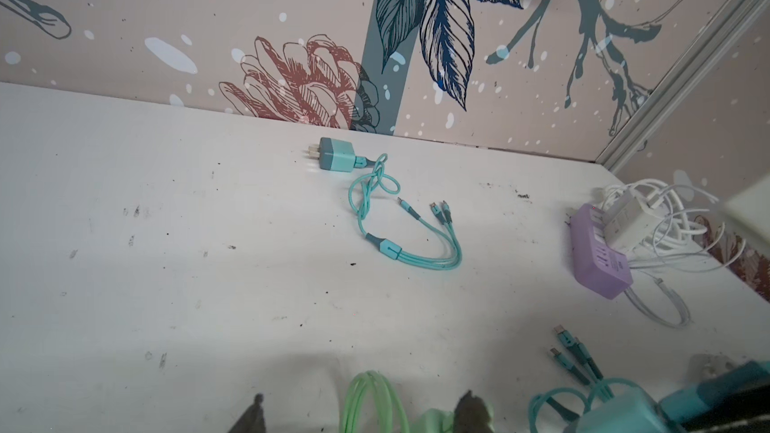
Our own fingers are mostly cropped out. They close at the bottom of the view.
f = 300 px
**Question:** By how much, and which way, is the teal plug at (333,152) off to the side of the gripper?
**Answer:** Left by 2.6 cm.

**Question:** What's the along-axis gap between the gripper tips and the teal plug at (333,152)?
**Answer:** ~34.9 cm.

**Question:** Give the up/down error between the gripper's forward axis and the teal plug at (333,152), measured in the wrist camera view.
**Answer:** Up by 0.9 cm.

